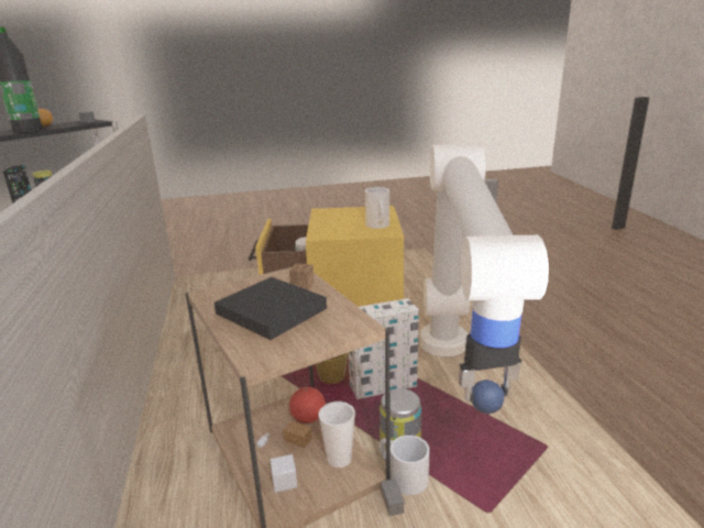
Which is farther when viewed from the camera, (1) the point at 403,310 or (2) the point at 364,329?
(1) the point at 403,310

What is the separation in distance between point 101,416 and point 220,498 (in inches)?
10.26

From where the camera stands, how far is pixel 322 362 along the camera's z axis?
3.963 feet

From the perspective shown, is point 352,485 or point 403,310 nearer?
point 352,485

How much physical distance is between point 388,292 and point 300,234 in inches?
14.71

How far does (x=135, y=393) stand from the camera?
1129 mm

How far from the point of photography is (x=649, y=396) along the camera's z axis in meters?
2.094

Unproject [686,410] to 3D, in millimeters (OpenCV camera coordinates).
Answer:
(1324, 581, 2007)

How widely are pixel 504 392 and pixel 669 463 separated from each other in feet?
4.341

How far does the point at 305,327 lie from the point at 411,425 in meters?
0.322

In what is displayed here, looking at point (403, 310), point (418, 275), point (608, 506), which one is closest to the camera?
point (608, 506)

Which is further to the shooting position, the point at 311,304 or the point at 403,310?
the point at 403,310

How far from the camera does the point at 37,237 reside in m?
0.707

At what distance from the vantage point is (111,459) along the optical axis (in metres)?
0.911

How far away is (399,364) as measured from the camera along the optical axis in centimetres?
118.1

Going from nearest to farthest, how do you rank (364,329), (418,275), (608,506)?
(364,329), (608,506), (418,275)

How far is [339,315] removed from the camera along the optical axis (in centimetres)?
86.8

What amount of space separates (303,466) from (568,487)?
0.493 m

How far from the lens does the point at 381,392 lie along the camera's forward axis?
119.6 centimetres

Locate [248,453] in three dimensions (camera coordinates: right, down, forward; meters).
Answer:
(-0.207, 0.378, 1.011)

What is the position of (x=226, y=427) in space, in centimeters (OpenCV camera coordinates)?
(-26.9, 34.9, 108.4)

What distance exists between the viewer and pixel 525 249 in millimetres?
735

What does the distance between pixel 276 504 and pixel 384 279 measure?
66.6 cm
